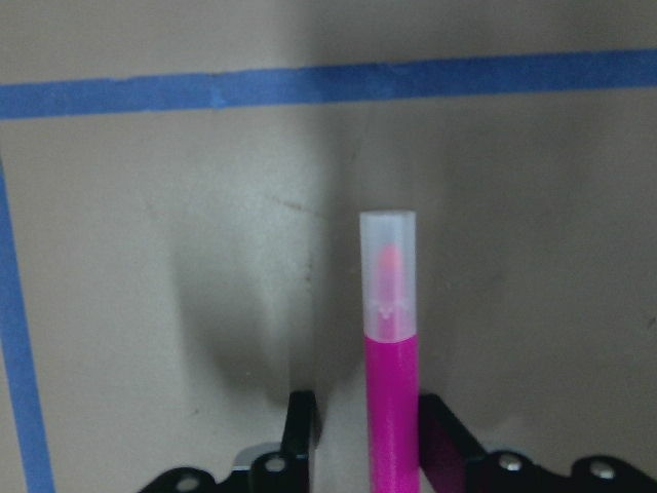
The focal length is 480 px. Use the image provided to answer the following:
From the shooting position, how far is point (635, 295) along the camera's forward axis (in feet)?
0.467

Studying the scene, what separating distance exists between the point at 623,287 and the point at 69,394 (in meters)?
0.178

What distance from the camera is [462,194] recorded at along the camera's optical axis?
13.9 centimetres

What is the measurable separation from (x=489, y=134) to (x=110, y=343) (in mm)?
133

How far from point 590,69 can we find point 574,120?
0.014 metres

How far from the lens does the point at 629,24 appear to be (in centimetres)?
12.8

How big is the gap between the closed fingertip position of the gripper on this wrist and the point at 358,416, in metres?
0.008

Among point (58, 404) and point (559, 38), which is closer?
point (559, 38)

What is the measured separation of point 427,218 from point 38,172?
118 mm

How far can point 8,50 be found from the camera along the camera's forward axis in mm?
137

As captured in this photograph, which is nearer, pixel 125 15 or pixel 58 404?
pixel 125 15

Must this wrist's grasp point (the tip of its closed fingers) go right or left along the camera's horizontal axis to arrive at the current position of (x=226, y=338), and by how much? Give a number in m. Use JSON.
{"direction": "left", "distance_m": 0.046}

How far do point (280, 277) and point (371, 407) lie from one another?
0.048m

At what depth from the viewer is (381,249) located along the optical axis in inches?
5.40

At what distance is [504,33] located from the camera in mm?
130

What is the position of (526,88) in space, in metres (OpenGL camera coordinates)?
(0.054, 0.045, -0.133)

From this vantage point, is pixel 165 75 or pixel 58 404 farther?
pixel 58 404

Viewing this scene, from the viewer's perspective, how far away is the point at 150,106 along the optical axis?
13.8 cm

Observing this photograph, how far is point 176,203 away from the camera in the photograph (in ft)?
0.470

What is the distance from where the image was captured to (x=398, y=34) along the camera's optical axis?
13.1 cm

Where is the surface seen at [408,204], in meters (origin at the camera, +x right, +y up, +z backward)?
(0.023, 0.013, -0.140)

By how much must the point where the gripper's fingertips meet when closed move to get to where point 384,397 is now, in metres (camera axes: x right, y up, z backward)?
(0.003, 0.013, 0.019)

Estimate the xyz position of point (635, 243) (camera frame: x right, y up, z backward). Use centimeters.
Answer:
(9.0, 0.1, -14.0)

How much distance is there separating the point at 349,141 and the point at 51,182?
0.091 m
